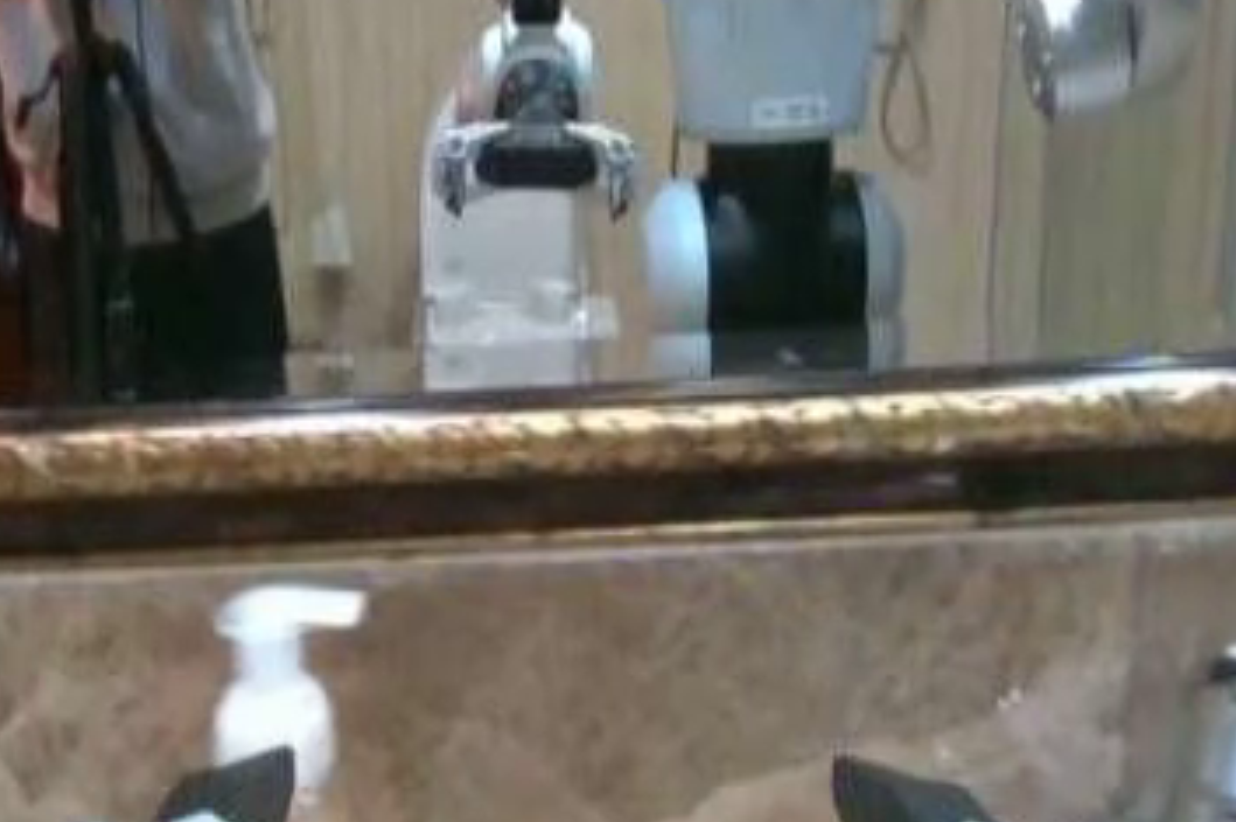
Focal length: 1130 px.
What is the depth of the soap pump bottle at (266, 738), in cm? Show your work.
True size ≈ 3.4 cm
Edge pixels: (215, 738), (334, 740)
Size in the image = √((334 - 215)² + (740 - 738)²) = 119 px
Distance = focal length × true size / size in the image = 1130 × 3.4 / 119 = 32.3 cm
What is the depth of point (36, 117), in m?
1.18
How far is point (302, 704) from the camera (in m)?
0.32
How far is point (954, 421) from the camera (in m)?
0.38
